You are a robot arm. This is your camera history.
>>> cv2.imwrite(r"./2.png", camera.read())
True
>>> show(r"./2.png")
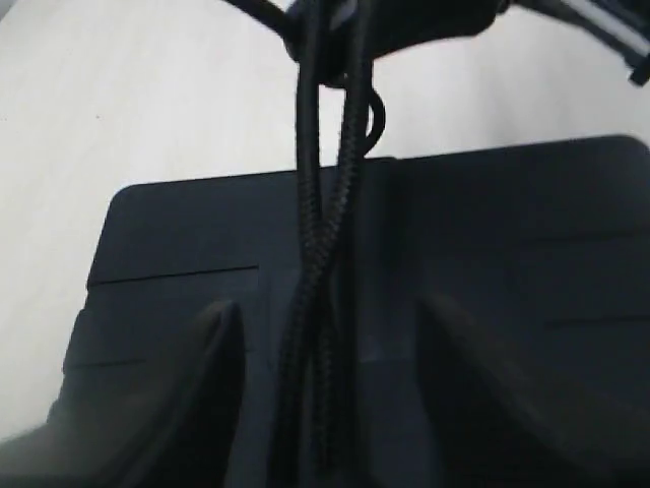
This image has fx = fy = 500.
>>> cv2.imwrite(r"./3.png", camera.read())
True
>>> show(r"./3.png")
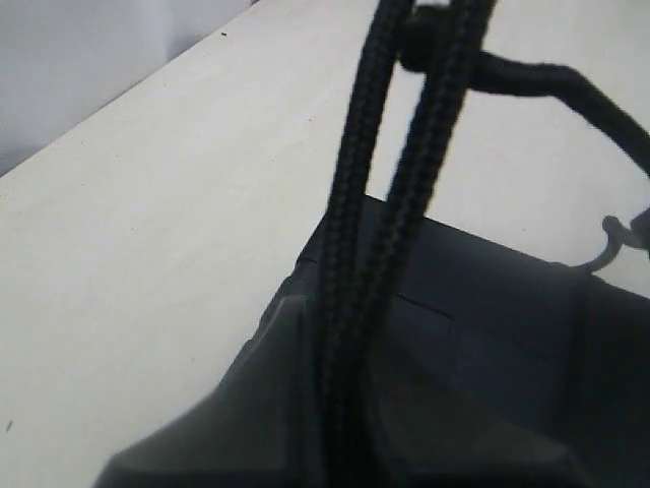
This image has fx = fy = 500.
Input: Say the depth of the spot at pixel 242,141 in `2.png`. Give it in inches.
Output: 14.7 inches.
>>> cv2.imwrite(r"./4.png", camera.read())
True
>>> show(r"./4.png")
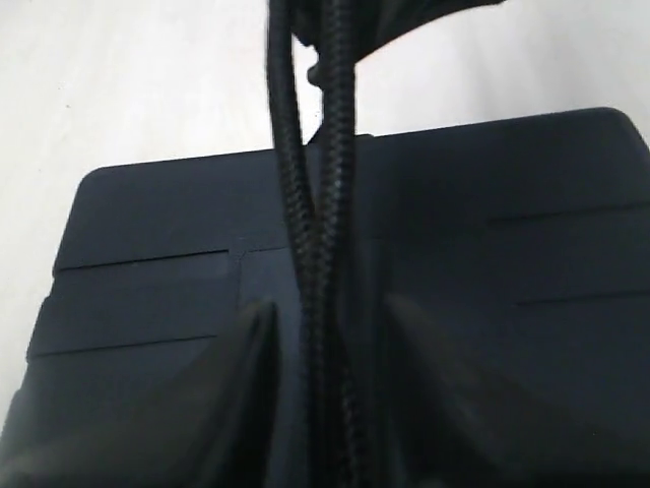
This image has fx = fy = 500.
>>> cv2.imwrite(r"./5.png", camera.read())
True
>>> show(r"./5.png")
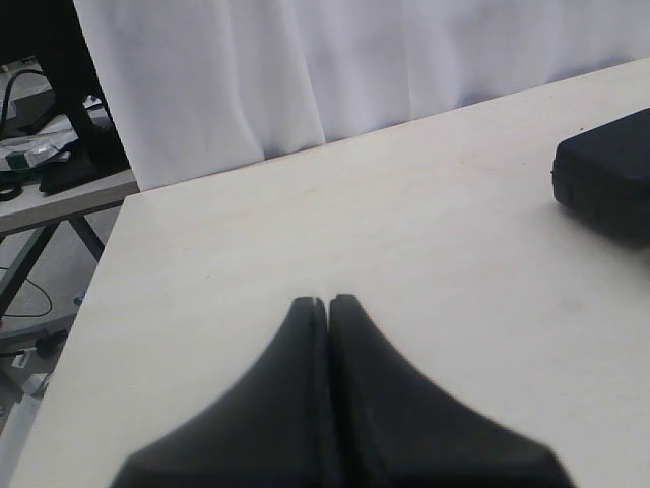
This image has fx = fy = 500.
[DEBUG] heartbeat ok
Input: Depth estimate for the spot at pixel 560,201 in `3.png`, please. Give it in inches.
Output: 15.6 inches.
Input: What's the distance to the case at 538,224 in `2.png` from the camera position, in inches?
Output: 8.3 inches.
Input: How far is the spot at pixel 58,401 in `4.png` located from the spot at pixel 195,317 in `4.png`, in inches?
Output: 2.2 inches.
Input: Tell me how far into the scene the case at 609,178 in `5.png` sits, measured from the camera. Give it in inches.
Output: 14.9 inches.
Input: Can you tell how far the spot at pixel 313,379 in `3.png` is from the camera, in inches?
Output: 3.1 inches.
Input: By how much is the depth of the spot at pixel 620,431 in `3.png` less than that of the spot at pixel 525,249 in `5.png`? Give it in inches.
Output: 8.8 inches.
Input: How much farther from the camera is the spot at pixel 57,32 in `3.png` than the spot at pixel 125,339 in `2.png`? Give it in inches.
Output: 7.0 inches.
